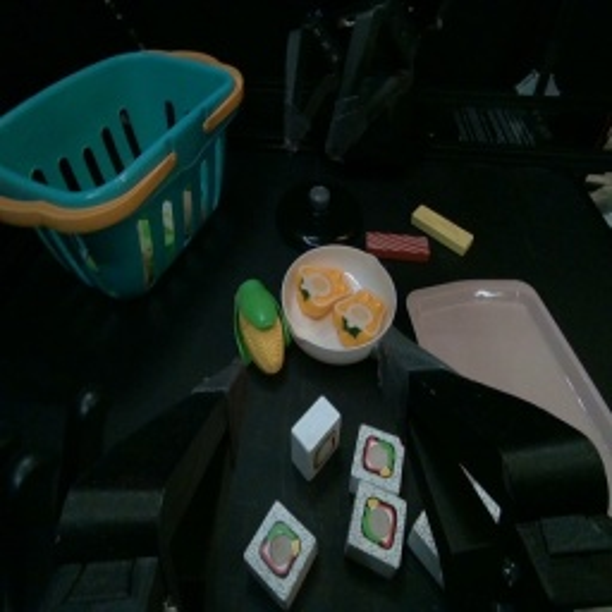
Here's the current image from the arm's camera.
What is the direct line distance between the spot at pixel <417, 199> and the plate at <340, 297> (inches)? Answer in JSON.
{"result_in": 8.3}
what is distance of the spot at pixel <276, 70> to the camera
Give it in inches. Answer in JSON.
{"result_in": 30.4}
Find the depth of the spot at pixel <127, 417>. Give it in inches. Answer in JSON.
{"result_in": 14.3}
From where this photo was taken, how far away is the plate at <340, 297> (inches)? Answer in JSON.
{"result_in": 16.7}
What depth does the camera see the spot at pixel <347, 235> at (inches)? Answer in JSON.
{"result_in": 19.5}
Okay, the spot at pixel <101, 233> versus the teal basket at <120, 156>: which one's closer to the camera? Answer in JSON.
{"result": "spot at pixel <101, 233>"}
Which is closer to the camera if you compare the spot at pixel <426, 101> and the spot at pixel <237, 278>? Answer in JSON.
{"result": "spot at pixel <237, 278>"}
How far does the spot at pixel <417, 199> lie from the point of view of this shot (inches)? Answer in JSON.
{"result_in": 21.8}
